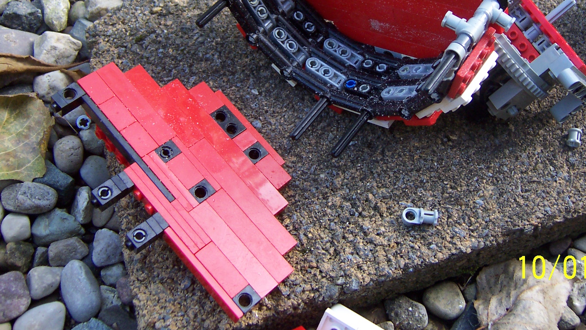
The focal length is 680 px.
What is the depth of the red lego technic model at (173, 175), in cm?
30.8
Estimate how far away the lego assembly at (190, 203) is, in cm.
30.8
